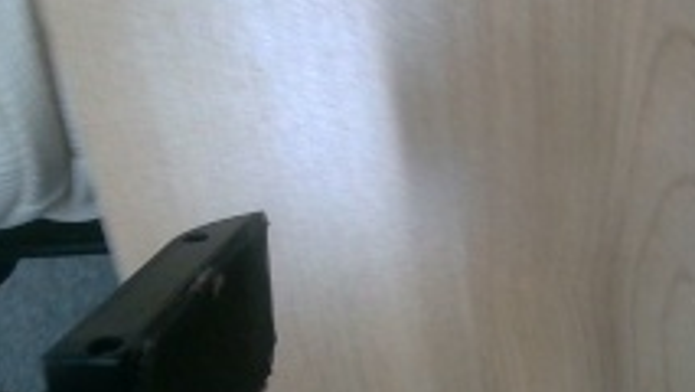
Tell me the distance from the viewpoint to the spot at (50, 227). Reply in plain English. The spot at (50, 227) lies at roughly 285 millimetres from the camera.
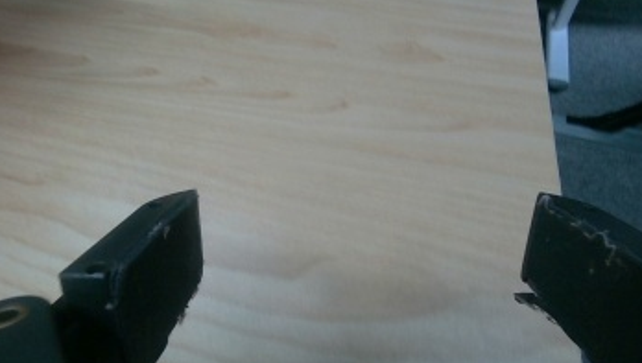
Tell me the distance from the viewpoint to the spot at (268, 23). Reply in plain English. The spot at (268, 23) lies at roughly 286 millimetres from the camera.
